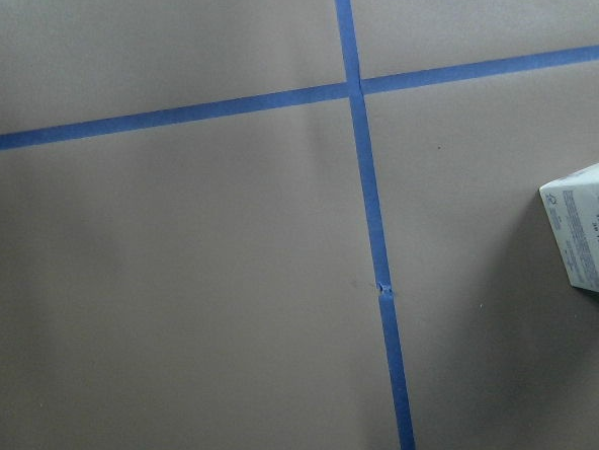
The distance between the lens and the spot at pixel <357, 129> is 30.8 centimeters.
Along the camera's viewing axis, the spot at pixel <121, 396> is 30.7 centimeters out.
In camera coordinates, the spot at pixel <327, 321> has a depth of 31.1 centimeters.
The z-distance from the camera to the spot at pixel <415, 396> is 31.4 centimeters.
The spot at pixel <353, 193> has a depth from the camera of 30.9 centimeters.
